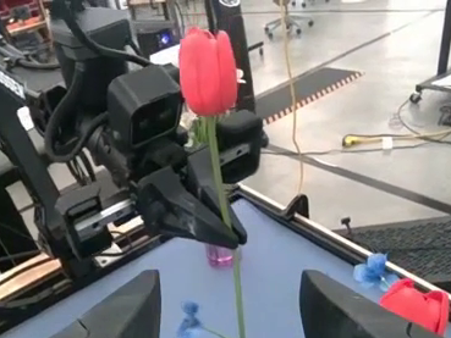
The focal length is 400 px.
To center the stem at (212, 120) on the tool axis, the gripper moves 0.1 centimetres left and 2.8 centimetres up.
The gripper's remaining advance to be level with the stem at (212, 120) is 15.1 centimetres.
